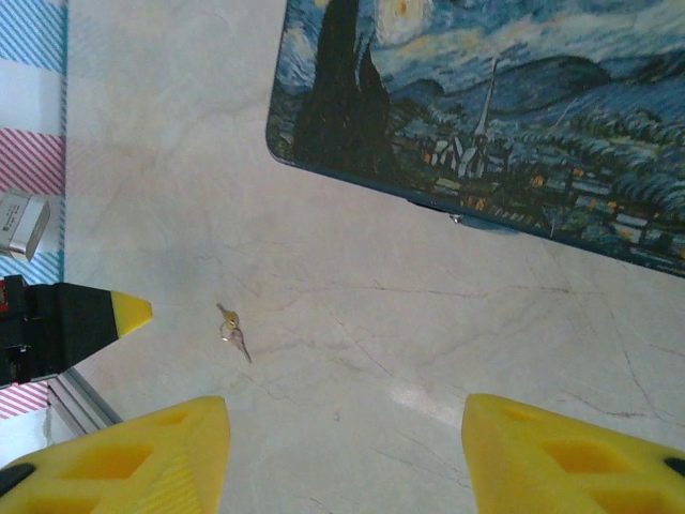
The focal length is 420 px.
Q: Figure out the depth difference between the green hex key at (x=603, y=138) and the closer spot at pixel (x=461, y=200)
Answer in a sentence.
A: I don't see any green hex key in this image.
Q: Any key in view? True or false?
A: True.
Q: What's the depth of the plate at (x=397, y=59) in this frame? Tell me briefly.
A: I can't tell, because I don't see any plate.
